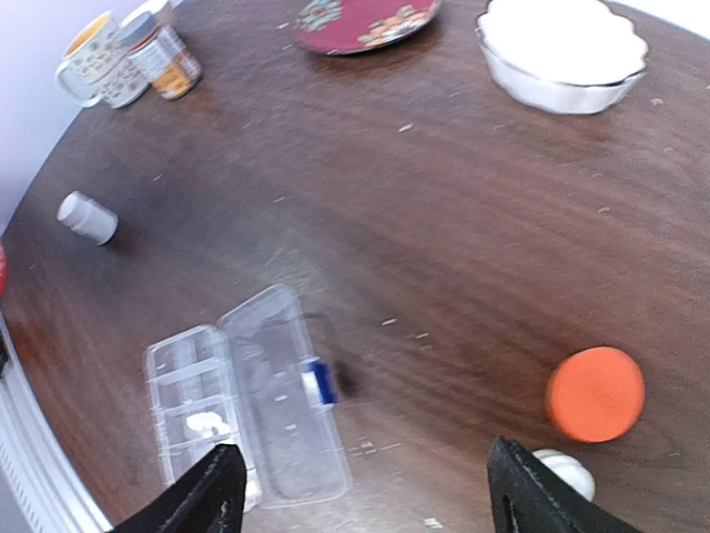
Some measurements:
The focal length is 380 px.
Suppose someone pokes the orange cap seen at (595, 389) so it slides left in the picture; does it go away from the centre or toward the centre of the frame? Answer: Toward the centre.
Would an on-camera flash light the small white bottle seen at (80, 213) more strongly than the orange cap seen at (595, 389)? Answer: No.
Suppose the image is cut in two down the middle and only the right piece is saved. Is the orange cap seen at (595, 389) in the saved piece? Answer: Yes.
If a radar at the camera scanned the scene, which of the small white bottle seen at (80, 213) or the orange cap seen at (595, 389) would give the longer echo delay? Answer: The small white bottle.
